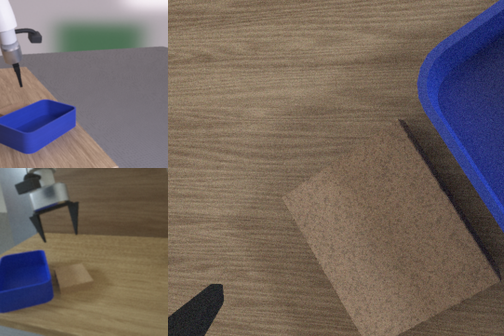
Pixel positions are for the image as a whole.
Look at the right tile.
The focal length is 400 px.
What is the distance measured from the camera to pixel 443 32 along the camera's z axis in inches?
10.58

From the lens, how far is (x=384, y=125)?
0.943ft

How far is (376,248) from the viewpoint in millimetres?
267

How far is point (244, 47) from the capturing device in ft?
1.064

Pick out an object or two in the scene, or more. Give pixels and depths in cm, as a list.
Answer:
- box [390,235]: 26.3 cm

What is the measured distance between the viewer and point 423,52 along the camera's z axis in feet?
0.900

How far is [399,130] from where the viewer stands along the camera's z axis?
0.841 ft

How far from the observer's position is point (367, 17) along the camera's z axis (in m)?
0.287

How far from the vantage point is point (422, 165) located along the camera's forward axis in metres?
0.253

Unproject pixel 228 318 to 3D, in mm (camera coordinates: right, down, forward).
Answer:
(-88, 125, 344)

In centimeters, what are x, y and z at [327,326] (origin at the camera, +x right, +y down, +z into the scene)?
(-0.5, 12.2, 31.3)
